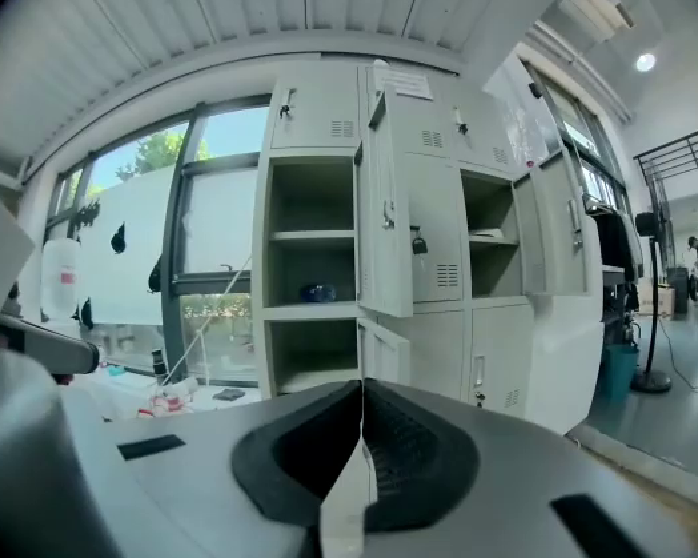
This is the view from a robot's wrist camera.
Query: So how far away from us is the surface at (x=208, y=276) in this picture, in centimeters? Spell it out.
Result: One hundred sixteen centimetres
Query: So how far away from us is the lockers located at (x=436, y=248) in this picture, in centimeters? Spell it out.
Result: Fifty-three centimetres
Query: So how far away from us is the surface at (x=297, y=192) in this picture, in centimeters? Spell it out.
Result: Seventy-two centimetres
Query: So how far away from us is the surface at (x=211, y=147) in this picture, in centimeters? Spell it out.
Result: One hundred twenty-nine centimetres
